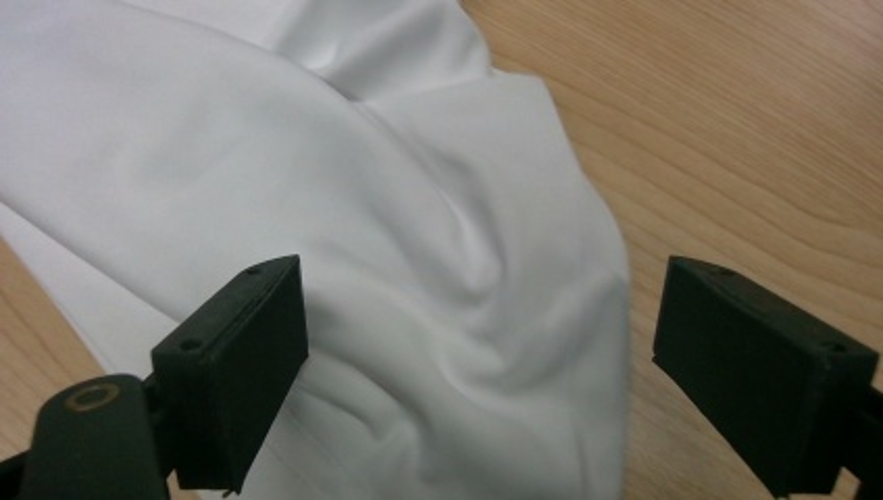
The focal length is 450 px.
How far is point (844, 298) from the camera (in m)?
0.126
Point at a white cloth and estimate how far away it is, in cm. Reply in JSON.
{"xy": [344, 209], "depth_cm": 12.1}
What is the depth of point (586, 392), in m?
0.112
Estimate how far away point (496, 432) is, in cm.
10.6
